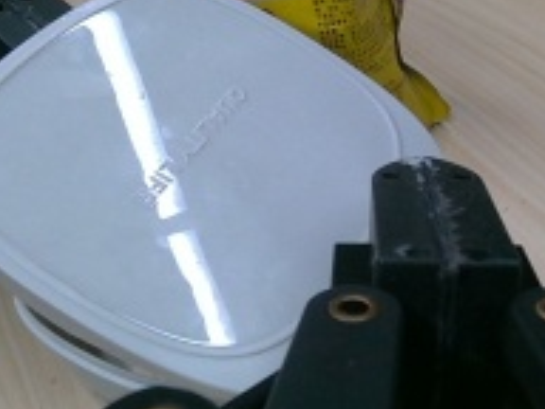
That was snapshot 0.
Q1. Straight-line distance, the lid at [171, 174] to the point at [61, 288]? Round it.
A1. 1 in

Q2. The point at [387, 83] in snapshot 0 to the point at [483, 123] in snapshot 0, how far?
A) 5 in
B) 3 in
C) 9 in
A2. B)

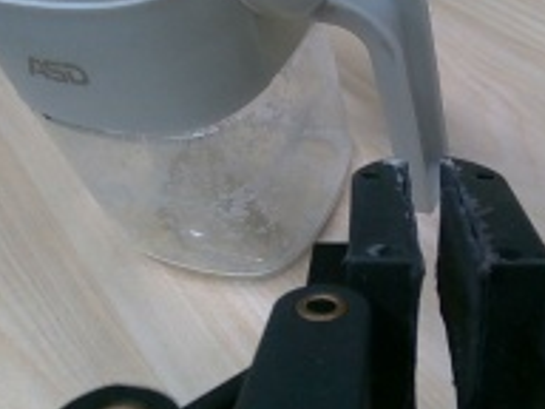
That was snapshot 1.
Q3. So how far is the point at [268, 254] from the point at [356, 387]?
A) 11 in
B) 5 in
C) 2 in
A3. B)

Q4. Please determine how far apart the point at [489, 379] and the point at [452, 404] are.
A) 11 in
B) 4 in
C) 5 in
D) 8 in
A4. B)

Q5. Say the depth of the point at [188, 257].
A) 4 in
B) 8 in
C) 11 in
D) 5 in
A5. B)

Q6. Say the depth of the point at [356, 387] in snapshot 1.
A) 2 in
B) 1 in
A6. A)

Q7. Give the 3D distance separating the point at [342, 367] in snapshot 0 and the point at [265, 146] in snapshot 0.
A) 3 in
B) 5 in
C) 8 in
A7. A)

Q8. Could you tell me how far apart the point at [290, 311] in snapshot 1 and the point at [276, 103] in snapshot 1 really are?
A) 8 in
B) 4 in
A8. B)

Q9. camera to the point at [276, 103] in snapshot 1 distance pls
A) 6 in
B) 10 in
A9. A)

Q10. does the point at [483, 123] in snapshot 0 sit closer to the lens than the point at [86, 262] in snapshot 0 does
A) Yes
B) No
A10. B)

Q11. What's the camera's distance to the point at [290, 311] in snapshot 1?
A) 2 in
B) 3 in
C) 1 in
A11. B)

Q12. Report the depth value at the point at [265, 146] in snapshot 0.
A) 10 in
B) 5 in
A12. B)

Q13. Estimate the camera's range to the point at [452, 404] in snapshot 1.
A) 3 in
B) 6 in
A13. B)

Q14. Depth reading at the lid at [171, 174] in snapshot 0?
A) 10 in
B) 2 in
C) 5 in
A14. C)

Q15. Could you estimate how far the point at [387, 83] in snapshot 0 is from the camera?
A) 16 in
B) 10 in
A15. B)

